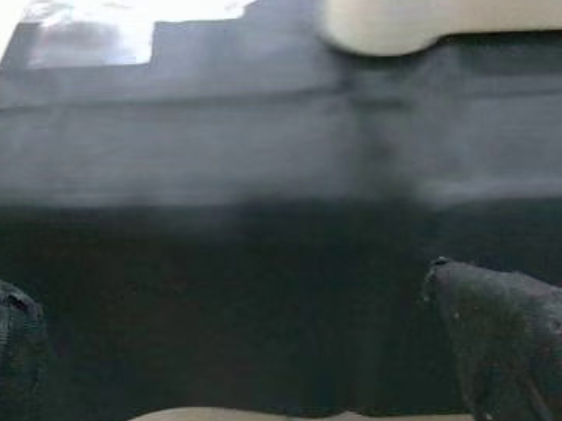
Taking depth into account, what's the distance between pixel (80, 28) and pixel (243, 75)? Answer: 9.4 cm
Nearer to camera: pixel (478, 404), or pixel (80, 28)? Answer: pixel (478, 404)
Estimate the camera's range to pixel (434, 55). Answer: 29.4 cm
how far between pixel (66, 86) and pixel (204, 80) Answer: 6.0 cm
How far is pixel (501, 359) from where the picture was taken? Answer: 8.6 cm
